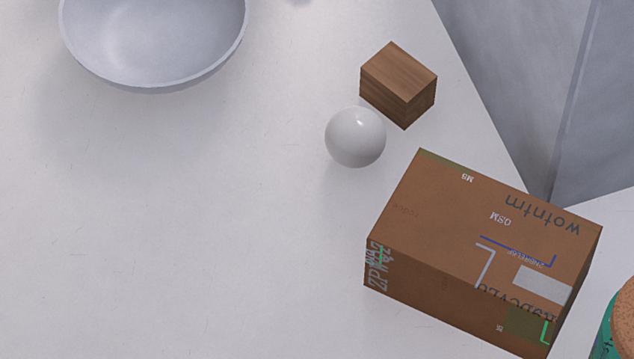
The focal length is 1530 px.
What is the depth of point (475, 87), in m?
1.099
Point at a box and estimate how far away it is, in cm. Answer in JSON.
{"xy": [480, 255], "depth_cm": 95.5}
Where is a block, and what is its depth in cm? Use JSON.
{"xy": [398, 85], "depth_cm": 105.8}
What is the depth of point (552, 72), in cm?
94.2
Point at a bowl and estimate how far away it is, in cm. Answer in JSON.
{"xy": [152, 40], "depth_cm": 111.6}
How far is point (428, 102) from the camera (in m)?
1.081
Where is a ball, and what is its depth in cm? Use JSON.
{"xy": [355, 137], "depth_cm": 103.0}
